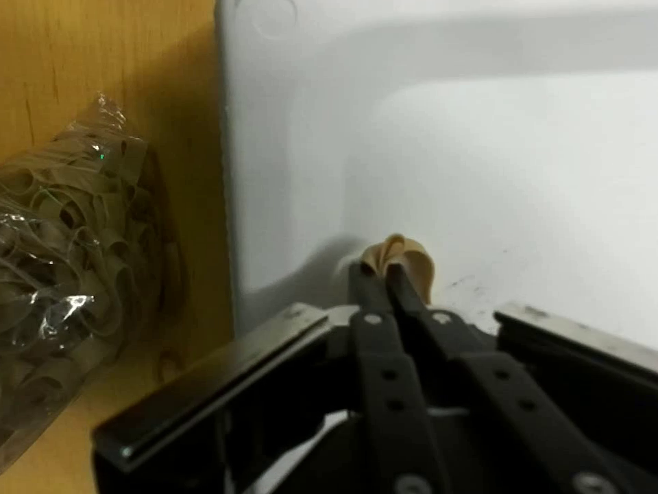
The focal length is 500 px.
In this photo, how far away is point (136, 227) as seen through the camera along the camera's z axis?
280 millimetres

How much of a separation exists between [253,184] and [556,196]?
0.109m

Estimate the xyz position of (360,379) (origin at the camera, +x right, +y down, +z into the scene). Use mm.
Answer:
(6, 25, 95)

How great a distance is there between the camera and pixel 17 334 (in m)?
0.207

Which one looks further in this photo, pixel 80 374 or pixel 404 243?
pixel 80 374

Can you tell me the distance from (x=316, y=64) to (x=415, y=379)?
0.112m

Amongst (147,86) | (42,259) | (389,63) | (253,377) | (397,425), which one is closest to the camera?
(397,425)

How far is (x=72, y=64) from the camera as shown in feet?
1.010

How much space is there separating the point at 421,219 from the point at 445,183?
15 mm

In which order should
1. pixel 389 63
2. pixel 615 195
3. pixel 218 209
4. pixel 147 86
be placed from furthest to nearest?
pixel 218 209 > pixel 147 86 > pixel 615 195 > pixel 389 63

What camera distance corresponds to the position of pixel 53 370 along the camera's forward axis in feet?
0.733

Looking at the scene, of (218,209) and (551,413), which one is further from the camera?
(218,209)

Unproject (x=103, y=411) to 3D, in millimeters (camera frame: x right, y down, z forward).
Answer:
(-183, 133, 395)

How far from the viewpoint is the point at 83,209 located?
0.803 feet

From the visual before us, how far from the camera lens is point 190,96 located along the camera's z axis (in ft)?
1.044

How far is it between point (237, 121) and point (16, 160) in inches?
6.28

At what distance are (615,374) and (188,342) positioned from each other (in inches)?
12.61

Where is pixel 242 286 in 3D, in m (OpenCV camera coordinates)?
(-0.033, 0.015, 0.191)

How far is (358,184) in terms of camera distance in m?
0.182

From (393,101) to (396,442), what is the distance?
125 millimetres

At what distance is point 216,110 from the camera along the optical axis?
0.322 meters

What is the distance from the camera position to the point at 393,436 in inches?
3.08

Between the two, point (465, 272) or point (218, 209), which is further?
point (218, 209)
